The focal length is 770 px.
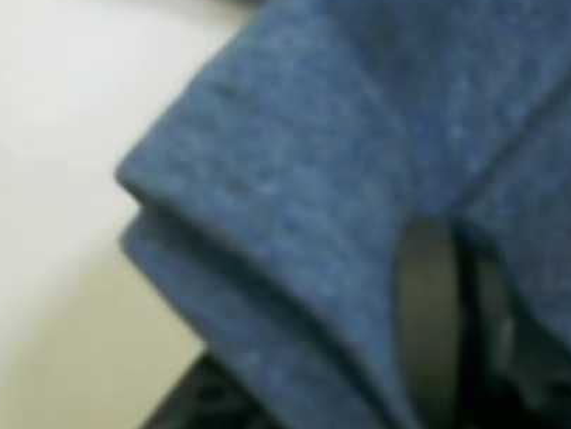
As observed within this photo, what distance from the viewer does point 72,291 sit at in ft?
0.899

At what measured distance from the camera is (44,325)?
281mm

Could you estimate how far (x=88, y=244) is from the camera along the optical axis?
0.270m

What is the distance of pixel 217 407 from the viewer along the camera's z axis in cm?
8.8

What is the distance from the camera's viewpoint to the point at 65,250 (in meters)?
0.275

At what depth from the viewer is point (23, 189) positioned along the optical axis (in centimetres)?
28.3

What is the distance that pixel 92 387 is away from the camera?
0.891ft

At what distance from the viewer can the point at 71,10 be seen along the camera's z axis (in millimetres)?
269

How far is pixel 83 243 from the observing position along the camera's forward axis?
0.270 metres
